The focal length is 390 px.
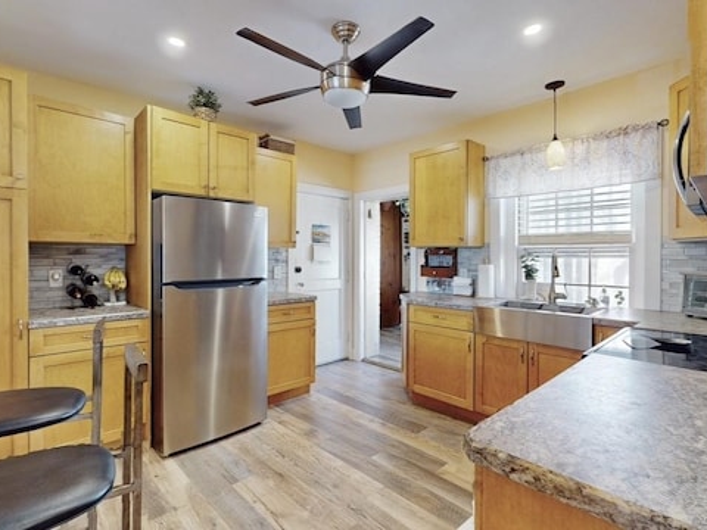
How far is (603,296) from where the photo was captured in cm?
294

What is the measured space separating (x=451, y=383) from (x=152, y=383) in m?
2.14

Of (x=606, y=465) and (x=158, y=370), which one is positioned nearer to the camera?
(x=606, y=465)

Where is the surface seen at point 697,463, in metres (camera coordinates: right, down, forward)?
(0.52, 0.30, 0.61)

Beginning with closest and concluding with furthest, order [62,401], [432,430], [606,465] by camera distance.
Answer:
[606,465]
[62,401]
[432,430]

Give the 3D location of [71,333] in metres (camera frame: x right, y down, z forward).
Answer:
(-1.64, 0.40, 2.22)

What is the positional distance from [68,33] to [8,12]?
10.1 inches

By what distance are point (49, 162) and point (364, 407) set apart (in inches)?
110

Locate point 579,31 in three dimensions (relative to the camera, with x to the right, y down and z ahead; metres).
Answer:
(1.25, -1.29, 2.19)

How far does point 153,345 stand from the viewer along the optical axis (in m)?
2.48

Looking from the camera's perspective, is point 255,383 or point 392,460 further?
point 255,383

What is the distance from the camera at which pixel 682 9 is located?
2.00 meters

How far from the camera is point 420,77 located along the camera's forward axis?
273 centimetres

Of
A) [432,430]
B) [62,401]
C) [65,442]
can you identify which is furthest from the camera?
[432,430]

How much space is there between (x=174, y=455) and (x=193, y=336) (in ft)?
2.44

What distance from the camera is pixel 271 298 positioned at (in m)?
3.30

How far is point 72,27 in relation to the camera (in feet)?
6.83

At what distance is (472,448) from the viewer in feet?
2.18

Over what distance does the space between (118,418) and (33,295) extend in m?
1.00

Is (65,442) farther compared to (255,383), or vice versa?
(255,383)

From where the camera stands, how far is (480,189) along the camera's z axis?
3381 millimetres

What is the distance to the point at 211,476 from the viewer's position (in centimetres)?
221

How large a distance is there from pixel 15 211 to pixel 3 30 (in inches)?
40.0
